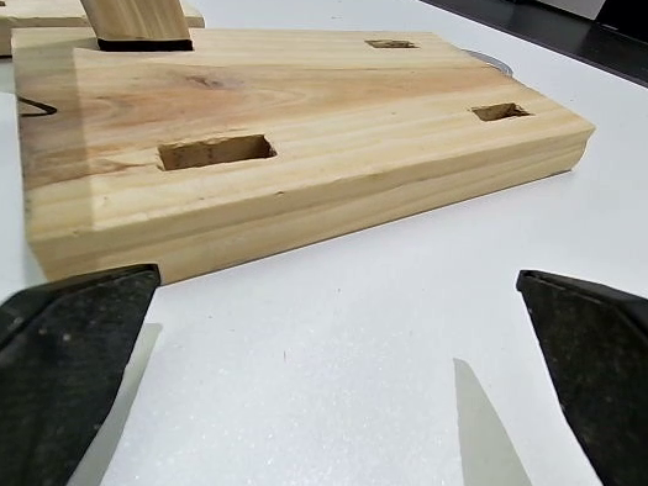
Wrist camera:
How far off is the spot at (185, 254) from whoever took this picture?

11.2 cm

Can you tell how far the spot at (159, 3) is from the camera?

15.9 cm

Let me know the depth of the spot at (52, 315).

6.3 cm

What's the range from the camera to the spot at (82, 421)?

6.9 cm

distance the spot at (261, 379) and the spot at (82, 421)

4.1 cm

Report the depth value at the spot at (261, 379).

9.9 cm

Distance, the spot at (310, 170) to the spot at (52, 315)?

8.0 cm

